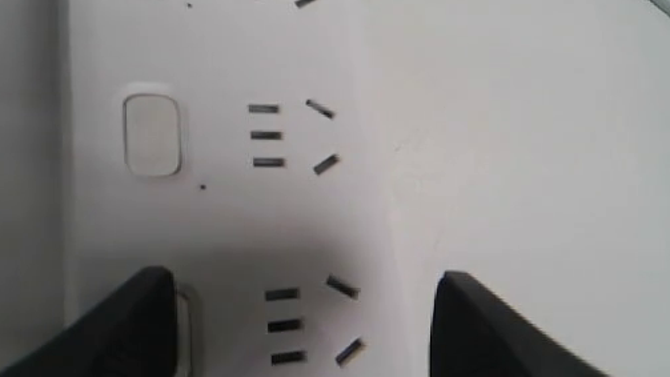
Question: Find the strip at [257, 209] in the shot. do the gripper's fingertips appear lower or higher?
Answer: Lower

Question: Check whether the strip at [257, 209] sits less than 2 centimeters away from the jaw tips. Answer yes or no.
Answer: No

